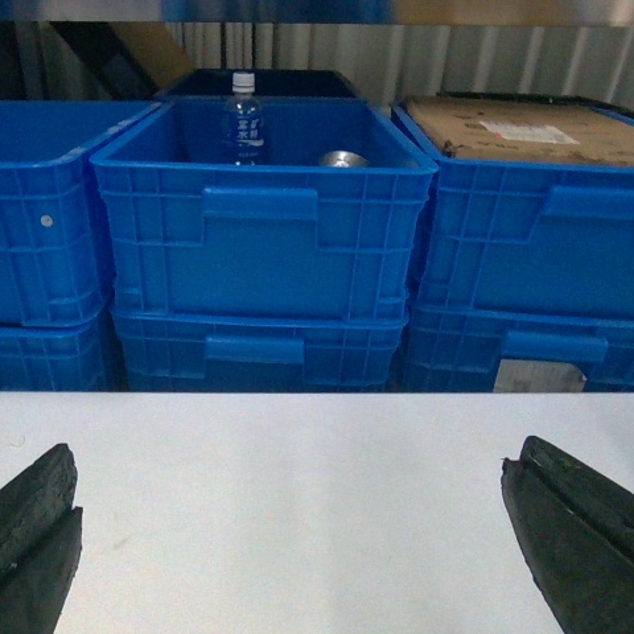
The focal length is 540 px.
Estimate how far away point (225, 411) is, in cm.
50.1
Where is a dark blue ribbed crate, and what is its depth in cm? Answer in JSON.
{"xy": [554, 238], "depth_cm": 52.2}
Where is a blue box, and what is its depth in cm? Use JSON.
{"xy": [293, 238], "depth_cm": 49.9}
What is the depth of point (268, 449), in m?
0.460
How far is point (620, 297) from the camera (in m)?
0.548
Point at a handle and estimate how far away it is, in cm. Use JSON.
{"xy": [219, 346], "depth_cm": 54.7}
